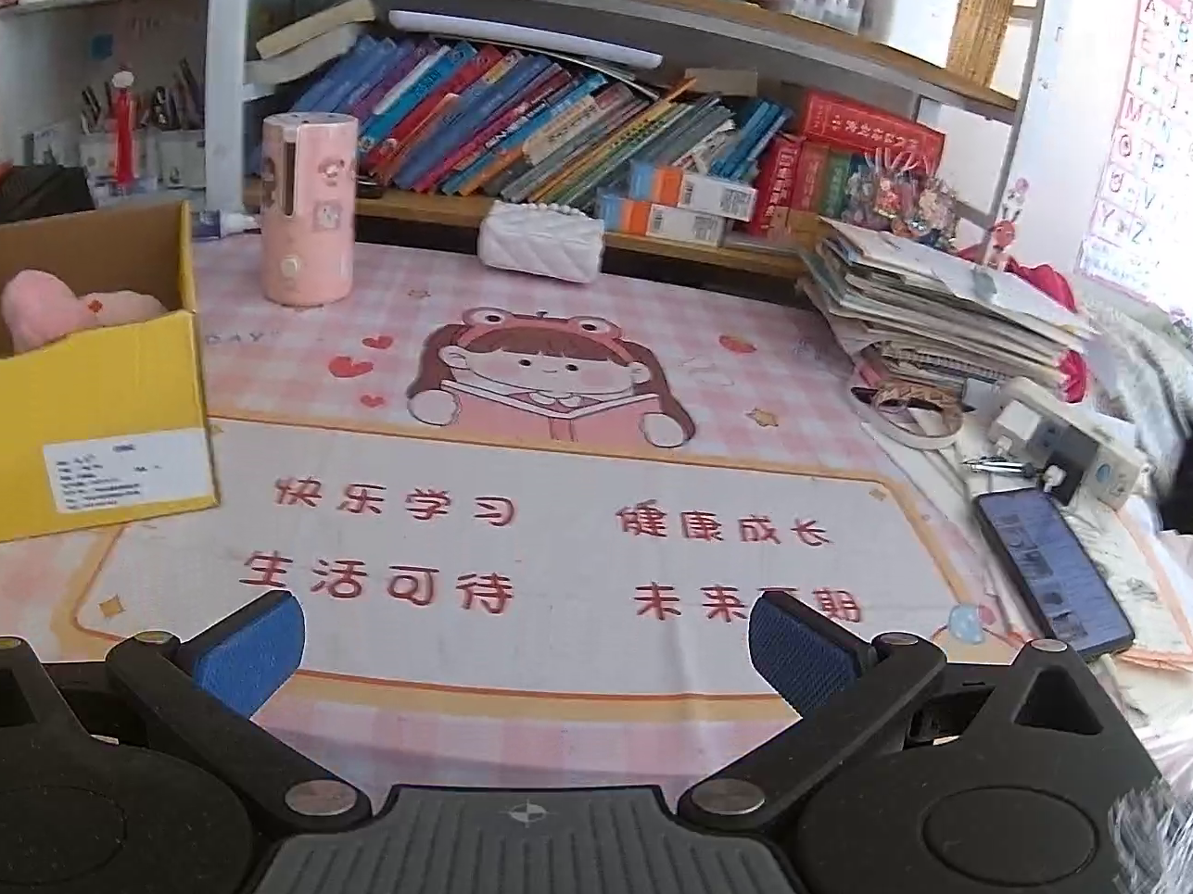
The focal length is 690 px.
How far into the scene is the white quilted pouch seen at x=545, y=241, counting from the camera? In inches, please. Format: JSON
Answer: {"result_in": 26.6}
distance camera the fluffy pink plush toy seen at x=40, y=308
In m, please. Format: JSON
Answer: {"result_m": 0.325}
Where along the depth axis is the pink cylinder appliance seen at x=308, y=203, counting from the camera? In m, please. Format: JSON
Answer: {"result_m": 0.536}
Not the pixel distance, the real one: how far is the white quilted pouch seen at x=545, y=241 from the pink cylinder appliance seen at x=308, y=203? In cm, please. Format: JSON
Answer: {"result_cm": 24.5}
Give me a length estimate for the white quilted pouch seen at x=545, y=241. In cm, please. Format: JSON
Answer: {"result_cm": 12.5}
